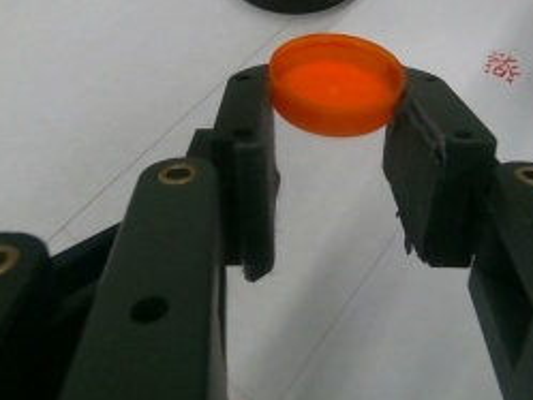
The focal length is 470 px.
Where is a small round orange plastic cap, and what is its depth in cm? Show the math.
Position in the image: (334, 75)
Edges: (272, 85), (403, 85)
Span in the image = 403 − 272 = 131 px
Actual span ≈ 2.3 cm
Distance = focal length × actual span ÷ span in the image = 470 × 2.3 ÷ 131 = 8.3 cm
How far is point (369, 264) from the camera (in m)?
0.154
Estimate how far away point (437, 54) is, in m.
0.203
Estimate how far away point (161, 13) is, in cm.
21.5
